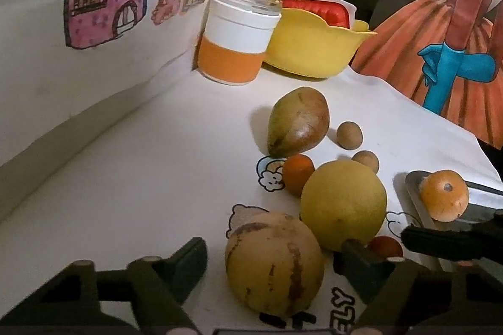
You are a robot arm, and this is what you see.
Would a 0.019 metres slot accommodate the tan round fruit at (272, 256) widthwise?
No.
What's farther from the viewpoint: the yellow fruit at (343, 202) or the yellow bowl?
The yellow bowl.
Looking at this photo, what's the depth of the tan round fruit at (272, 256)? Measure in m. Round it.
0.13 metres.
